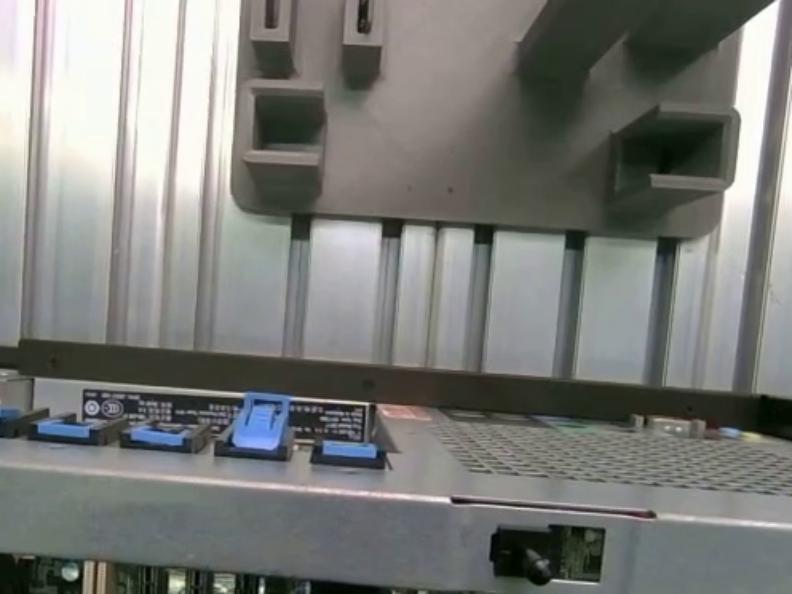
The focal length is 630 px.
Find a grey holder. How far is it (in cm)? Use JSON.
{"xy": [455, 106], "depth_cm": 26.7}
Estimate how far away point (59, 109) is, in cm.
27.5
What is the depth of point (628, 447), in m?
0.190
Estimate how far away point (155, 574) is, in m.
0.267
